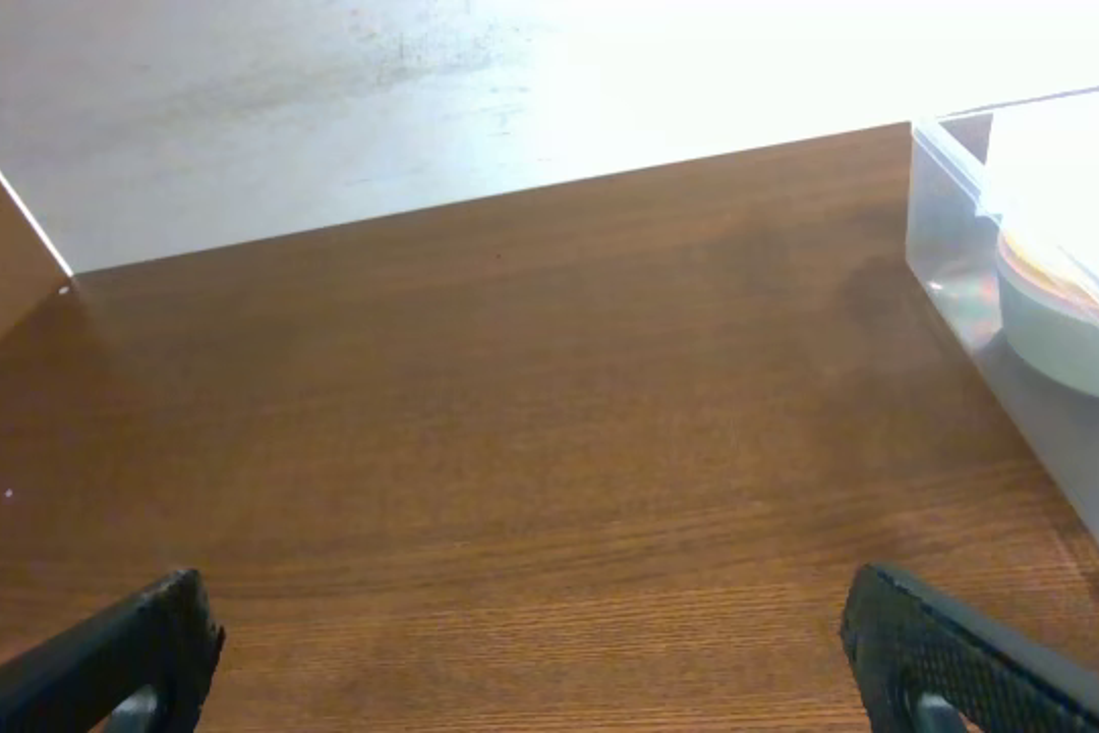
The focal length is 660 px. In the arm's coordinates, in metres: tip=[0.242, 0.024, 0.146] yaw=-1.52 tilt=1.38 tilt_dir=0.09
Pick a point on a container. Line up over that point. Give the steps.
Container: pixel (1079, 383)
Where the gripper would land: below the image
Offset right in the image ~ 0.179 m
Offset up in the image ~ 0.127 m
Image right, in the arm's axes = (cos(yaw), sin(yaw)) = (cos(-1.52), sin(-1.52)) = (0.051, -0.999)
Image up, in the arm's axes = (-sin(yaw), cos(yaw)) = (0.999, 0.051)
Move = offset right * image right + offset up * image up = 0.179 * (0.051, -0.999) + 0.127 * (0.999, 0.051) = (0.136, -0.172) m
Goal = tip + move = (0.242, 0.024) + (0.136, -0.172) = (0.378, -0.148) m
Distance to move = sqrt(0.136**2 + (-0.172)**2) = 0.219 m
Lined up already (within 0.02 m)? 0.219 >= 0.02, so no
